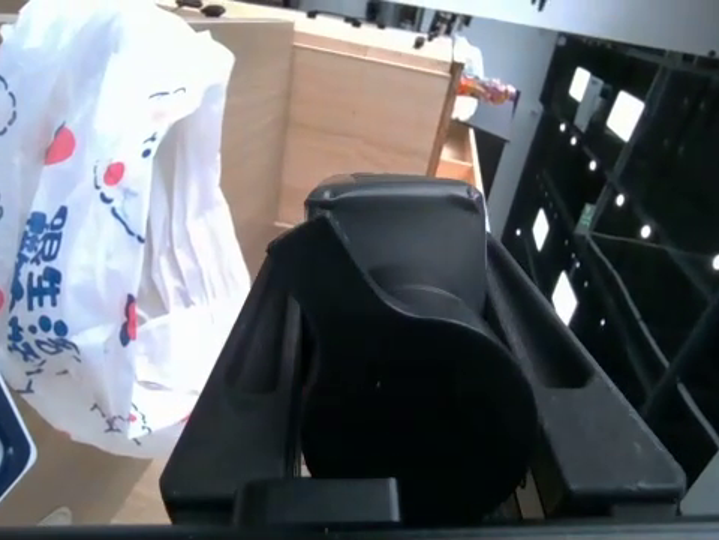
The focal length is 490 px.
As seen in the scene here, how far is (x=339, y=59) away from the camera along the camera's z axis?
0.74m

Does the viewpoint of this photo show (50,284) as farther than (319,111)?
No

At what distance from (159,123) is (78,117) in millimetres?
45

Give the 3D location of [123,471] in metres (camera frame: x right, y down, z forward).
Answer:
(-0.252, 0.215, 0.510)

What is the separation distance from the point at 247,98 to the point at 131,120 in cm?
35.8

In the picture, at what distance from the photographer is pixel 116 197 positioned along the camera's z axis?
25.4 cm

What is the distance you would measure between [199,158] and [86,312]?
237 millimetres

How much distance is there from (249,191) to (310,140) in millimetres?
159

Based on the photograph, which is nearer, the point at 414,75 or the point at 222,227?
the point at 222,227

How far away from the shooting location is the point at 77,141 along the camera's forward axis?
25.8 cm

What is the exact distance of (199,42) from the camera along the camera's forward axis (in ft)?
1.05

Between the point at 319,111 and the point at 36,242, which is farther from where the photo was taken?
the point at 319,111

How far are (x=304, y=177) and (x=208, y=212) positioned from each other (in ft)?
1.17

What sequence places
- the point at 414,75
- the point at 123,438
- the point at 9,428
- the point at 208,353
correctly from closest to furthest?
1. the point at 9,428
2. the point at 123,438
3. the point at 208,353
4. the point at 414,75

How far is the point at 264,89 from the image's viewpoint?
648 millimetres

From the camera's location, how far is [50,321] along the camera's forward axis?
25.8cm

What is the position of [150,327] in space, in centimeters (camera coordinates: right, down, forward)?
(-19.1, 5.3, 43.9)

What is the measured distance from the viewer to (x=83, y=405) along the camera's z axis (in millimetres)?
304

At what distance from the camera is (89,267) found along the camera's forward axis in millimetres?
253

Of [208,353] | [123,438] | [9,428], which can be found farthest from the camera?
[208,353]

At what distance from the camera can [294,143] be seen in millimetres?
798

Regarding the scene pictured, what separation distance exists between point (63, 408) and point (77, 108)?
0.620 feet

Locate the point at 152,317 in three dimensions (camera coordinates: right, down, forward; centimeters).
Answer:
(-19.2, 4.4, 44.5)
